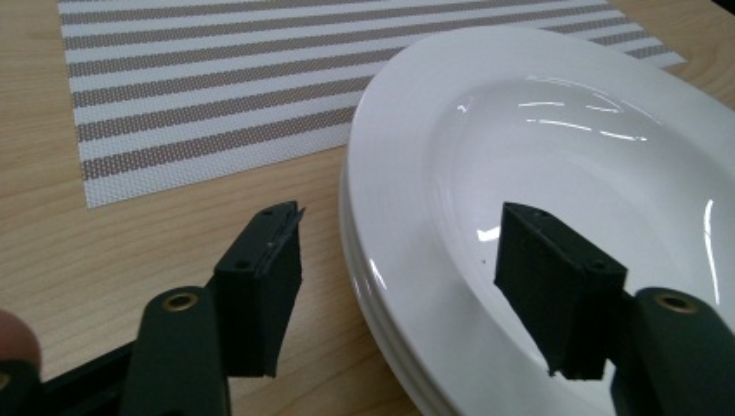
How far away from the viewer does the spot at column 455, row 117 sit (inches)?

~6.3 in

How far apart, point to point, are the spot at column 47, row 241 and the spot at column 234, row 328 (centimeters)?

~11.8 cm

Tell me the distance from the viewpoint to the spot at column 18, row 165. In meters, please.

~0.154 m

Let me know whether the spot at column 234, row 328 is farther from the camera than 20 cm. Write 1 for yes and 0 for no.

0

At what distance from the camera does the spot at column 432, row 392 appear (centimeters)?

~9.5 cm

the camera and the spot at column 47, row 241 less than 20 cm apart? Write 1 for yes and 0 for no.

1

